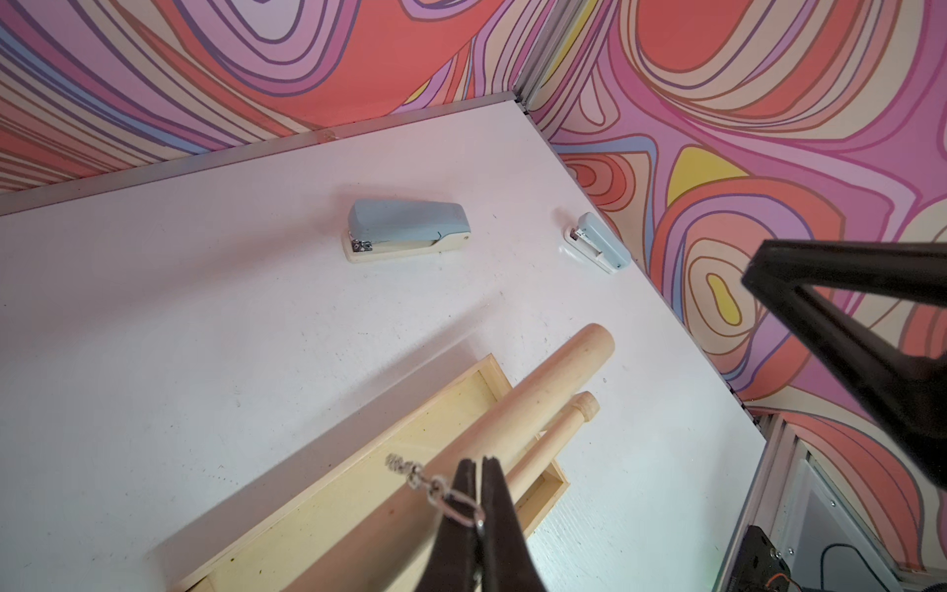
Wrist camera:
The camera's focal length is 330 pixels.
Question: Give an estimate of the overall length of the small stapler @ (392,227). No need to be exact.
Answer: 14 cm.

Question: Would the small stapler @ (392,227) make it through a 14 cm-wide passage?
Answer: Yes.

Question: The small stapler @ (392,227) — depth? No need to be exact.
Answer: 35 cm.

